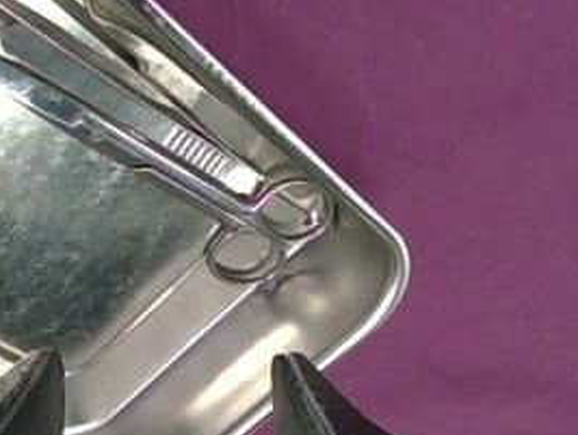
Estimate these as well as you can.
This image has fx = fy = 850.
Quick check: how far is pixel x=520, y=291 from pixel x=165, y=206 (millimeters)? That's roughly 166 millimeters.
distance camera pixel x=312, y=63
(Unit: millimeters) I'd say 263 millimeters.
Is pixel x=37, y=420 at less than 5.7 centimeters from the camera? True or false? false
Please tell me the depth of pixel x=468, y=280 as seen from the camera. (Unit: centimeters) Roughly 34.6 centimeters from the viewpoint.
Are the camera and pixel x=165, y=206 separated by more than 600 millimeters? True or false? false
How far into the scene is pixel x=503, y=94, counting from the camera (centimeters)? Somewhere near 29.8 centimeters.
